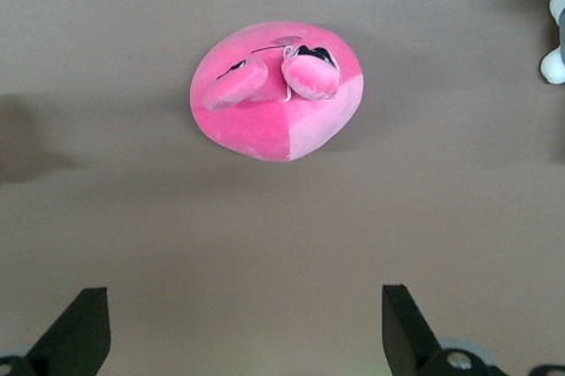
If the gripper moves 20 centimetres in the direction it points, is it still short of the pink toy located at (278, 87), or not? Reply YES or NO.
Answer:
YES
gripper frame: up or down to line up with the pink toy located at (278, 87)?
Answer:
In the tool frame, pointing straight at the pink toy located at (278, 87) requires the gripper to move up.
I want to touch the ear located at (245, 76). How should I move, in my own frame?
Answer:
In gripper coordinates, the offset from the fingertips to the ear located at (245, 76) is 1.2 centimetres left, 7.4 centimetres up and 22.6 centimetres forward.
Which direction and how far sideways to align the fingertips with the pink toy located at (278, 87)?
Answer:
In the left-right direction, the pink toy located at (278, 87) is displaced from the claw by 1.5 centimetres right.
